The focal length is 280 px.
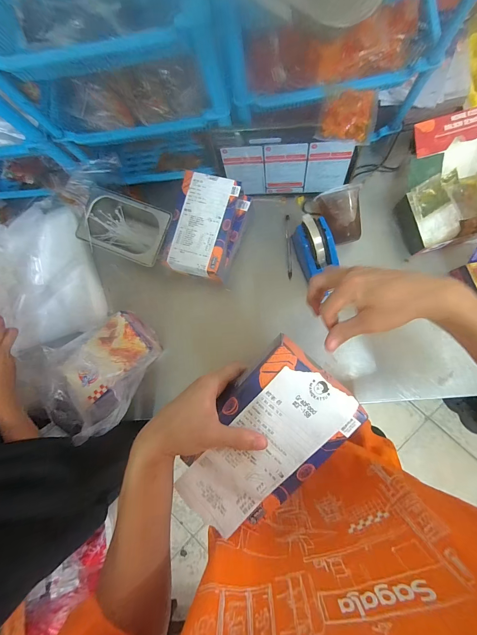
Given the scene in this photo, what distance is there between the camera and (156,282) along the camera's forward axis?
0.643 metres

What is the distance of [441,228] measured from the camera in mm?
521

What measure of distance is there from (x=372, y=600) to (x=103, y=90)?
2.325 ft

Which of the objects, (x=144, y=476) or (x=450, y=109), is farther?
(x=450, y=109)

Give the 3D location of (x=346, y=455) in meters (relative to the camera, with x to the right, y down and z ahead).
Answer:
(0.149, 0.192, 0.393)

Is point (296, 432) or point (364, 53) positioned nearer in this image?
point (296, 432)

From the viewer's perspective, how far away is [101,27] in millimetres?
365

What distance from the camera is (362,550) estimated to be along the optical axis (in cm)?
27.6

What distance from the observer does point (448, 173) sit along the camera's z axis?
0.497 m

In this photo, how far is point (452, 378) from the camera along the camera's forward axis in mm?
534

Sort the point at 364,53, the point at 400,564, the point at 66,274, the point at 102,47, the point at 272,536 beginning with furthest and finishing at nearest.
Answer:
the point at 66,274 > the point at 364,53 > the point at 102,47 > the point at 272,536 > the point at 400,564

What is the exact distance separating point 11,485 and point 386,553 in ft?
1.898

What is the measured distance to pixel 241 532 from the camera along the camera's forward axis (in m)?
0.317

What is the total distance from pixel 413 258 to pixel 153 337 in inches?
21.87

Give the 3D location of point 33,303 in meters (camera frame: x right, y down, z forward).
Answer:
(-0.460, -0.033, 0.637)

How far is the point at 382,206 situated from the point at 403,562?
587 mm

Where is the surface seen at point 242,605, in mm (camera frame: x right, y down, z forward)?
(4, 253, 248)

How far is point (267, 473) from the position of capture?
0.965ft

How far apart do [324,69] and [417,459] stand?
148.5 cm

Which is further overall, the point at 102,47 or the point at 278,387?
the point at 102,47

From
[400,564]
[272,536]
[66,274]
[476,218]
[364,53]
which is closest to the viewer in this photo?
[400,564]

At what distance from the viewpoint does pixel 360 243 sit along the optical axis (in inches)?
23.89

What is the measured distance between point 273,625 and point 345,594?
0.064 metres
